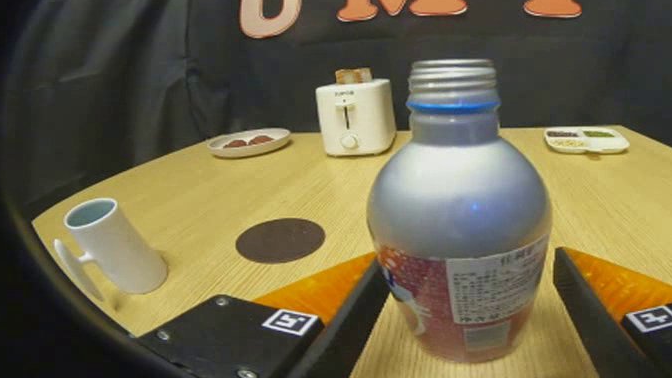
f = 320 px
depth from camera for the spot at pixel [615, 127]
The spot at pixel [615, 127] sits about 53.3 cm away.
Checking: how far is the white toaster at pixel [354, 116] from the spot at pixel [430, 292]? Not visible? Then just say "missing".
I'd say 52.5 cm.
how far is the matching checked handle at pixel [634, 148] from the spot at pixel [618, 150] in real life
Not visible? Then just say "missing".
missing
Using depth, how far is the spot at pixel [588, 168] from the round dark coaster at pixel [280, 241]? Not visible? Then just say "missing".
I get 44.0 cm.
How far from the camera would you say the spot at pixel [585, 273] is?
Around 9.9 cm.
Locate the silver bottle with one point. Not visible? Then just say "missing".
[459, 210]
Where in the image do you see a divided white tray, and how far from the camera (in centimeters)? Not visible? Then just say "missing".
[585, 141], 42.9 cm
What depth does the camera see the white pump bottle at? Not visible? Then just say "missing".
missing
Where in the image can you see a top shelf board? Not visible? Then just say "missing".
missing
